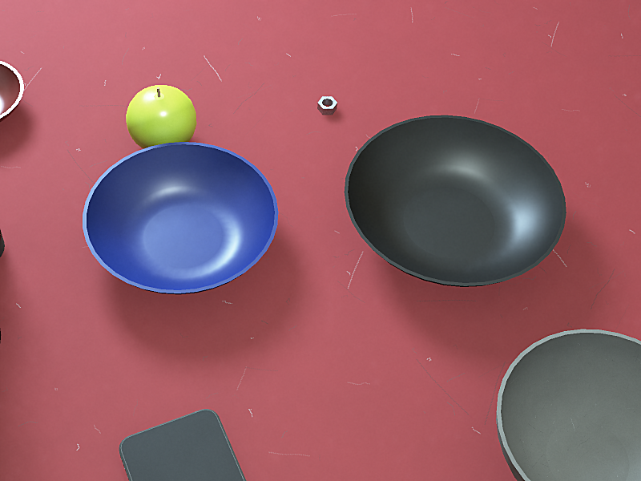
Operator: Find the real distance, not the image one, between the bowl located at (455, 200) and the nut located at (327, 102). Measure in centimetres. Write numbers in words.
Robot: Sixteen centimetres.
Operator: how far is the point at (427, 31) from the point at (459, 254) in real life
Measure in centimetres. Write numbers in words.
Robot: Twenty-nine centimetres.
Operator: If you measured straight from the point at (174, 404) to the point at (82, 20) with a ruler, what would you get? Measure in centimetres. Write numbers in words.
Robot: Forty-five centimetres.
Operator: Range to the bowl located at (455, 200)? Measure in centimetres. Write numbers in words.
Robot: Ninety-two centimetres.
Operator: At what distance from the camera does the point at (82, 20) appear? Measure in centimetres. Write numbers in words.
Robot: One hundred five centimetres.
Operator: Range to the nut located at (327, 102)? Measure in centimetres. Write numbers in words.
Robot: Ninety-nine centimetres.
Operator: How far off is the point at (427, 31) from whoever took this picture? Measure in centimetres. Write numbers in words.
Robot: One hundred six centimetres.
